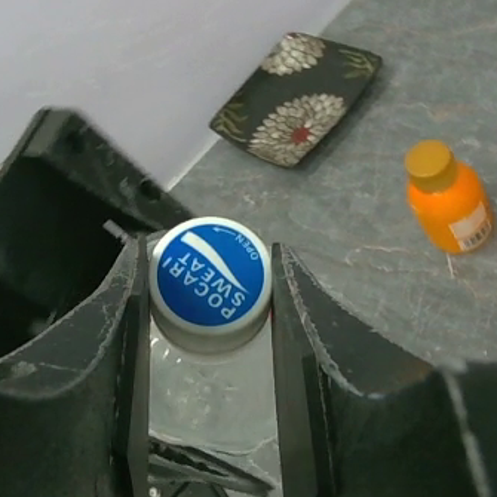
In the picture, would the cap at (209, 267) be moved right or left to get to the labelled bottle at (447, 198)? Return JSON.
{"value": "right"}
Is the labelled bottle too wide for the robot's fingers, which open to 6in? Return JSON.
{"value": false}
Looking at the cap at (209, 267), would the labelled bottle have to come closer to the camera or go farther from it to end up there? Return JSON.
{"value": "closer"}
